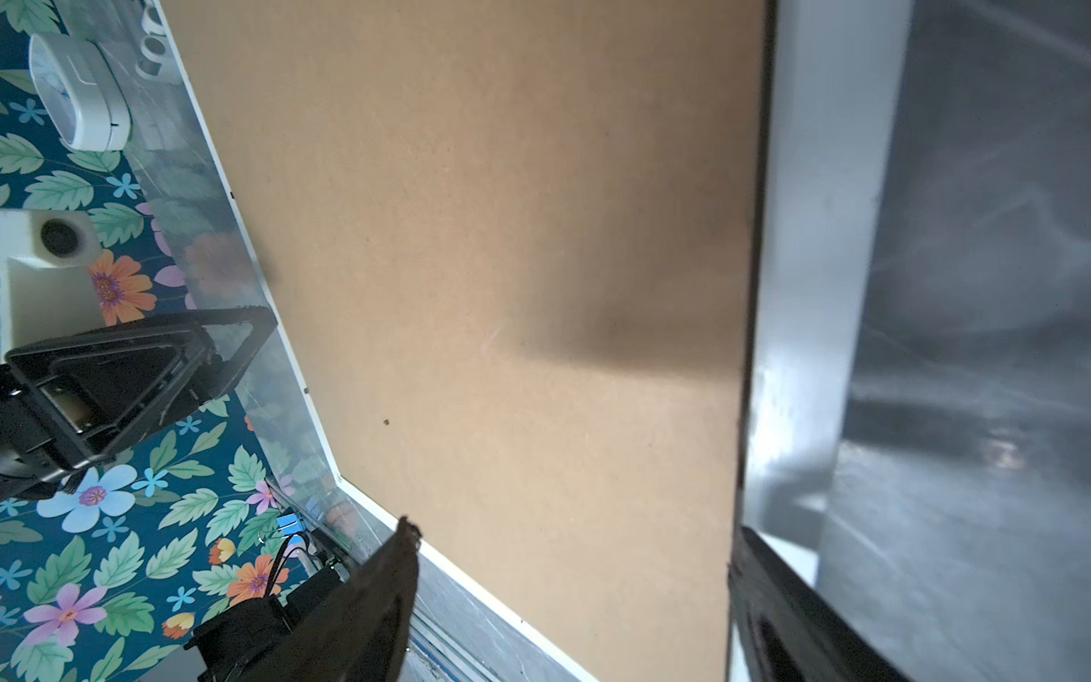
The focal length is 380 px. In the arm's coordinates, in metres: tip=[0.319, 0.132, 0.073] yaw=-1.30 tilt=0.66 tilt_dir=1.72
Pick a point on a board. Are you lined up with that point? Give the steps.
Board: pixel (472, 236)
Where the gripper would land, going straight down: (664, 426)
Gap right in the image ≈ -0.071 m
Gap up in the image ≈ 0.060 m
Image right, in the arm's axes = (cos(yaw), sin(yaw)) = (cos(-1.30), sin(-1.30)) = (0.267, -0.964)
Image up, in the arm's axes = (-sin(yaw), cos(yaw)) = (0.964, 0.267)
Move = gap right × image right + gap up × image up = -0.071 × (0.267, -0.964) + 0.060 × (0.964, 0.267) = (0.039, 0.084) m
Target = tip + move = (0.319, 0.132) + (0.039, 0.084) = (0.358, 0.216) m
Length of the move = √(0.039² + 0.084²) = 0.093 m
Lined up (within 0.02 m)? 0.093 ≥ 0.02, so no
